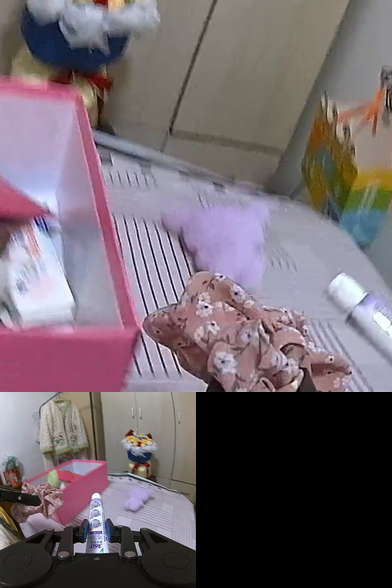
Q1. Of the spot at pixel x=19, y=108 and the spot at pixel x=202, y=175, which one is farther from the camera?
A1. the spot at pixel x=202, y=175

Q2. Estimate how far from the lens the pink floral scrunchie near x=251, y=345 is. (in inches)
A2. approximately 5.2 inches

Q3. How far does the camera sit from the spot at pixel x=296, y=40 in inches?
A3. approximately 46.8 inches

Q4. Farther one, the spot at pixel x=144, y=339 or the spot at pixel x=295, y=126?
A4. the spot at pixel x=295, y=126

Q5. How far apart, point to point, are the spot at pixel x=295, y=126 and the pink floral scrunchie near x=251, y=345 in inches?
A5. approximately 48.8 inches

Q6. Any idea how far the spot at pixel x=19, y=108 is from the spot at pixel x=296, y=40 in inches?
A6. approximately 36.8 inches

Q7. Find the distance between the spot at pixel x=187, y=147 and the camera. (in inches)
A7. approximately 49.6 inches

Q8. camera to the spot at pixel x=283, y=209 distance pls
(in inches)
A8. approximately 25.6 inches

